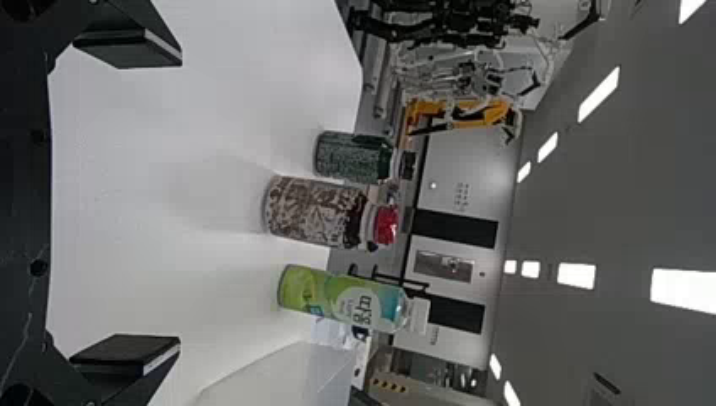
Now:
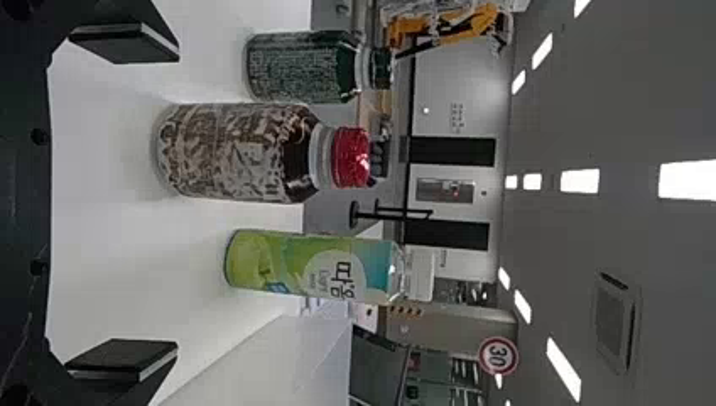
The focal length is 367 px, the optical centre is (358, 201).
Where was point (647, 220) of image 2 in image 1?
[640, 323]
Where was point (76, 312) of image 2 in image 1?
[210, 295]
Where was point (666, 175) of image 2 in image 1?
[658, 280]
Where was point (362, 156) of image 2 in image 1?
[393, 226]
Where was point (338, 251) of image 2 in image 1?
[363, 288]
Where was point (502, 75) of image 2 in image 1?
[509, 163]
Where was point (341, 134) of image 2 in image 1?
[382, 210]
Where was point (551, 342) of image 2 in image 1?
out of view
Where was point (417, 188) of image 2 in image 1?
[416, 260]
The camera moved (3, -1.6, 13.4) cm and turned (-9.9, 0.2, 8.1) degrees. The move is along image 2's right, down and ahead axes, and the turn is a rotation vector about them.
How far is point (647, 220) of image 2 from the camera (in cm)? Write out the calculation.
In image 1: (640, 323)
Lens distortion: small
With the camera's turn undone = (640, 323) rotated by (9.9, -0.2, -8.1) degrees = (639, 217)
Parallax in x = 639 - 647 = -8 px, too small to triangulate
Estimated depth ~ 308.9 cm
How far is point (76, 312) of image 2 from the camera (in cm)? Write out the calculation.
In image 1: (210, 295)
Lens distortion: small
With the camera's turn undone = (210, 295) rotated by (9.9, -0.2, -8.1) degrees = (223, 249)
Parallax in x = 223 - 76 = 147 px
Pixels from centre = 223 - 358 = -135 px
Depth = (focal length * move right - pixels from centre * move ahead) / parallax = (367 * 3 - (-135) * 13.4) / 147 = (1101 - (-1809)) / 147 = 2910 / 147 = 19.8 cm
